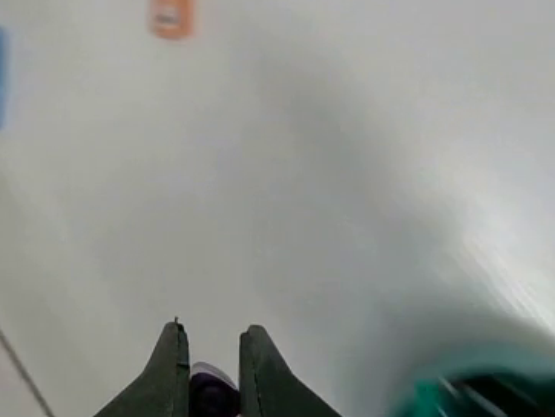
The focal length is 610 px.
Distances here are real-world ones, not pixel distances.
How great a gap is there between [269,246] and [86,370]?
18.0 cm

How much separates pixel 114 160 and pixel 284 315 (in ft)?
0.578

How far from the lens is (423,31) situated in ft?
1.349

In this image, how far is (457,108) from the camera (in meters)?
0.405

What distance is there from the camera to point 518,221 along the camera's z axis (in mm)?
394

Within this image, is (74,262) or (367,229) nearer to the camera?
(367,229)

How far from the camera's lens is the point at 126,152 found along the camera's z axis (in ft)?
1.505

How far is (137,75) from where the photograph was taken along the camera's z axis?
1.504 ft

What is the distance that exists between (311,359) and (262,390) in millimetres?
332

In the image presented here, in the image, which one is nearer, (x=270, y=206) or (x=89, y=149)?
(x=270, y=206)

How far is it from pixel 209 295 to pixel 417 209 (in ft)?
0.522

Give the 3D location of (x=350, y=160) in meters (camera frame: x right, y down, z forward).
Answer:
(0.049, -0.032, 0.420)

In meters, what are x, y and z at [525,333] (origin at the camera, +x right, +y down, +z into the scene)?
(0.157, 0.080, 0.391)

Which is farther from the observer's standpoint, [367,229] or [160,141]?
[160,141]

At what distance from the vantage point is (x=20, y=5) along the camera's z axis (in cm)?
48.4

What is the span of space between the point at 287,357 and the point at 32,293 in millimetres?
216

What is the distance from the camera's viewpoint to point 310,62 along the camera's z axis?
42.8 centimetres

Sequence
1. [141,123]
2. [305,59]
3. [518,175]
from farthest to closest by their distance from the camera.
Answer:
[141,123], [305,59], [518,175]

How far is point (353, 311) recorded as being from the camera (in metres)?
0.416

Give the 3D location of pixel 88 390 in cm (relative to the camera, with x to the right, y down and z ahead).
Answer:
(-15.1, 14.4, 46.1)

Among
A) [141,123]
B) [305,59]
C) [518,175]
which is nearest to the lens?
[518,175]

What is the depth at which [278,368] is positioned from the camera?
0.365 feet

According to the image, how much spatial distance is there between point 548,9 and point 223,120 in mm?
220
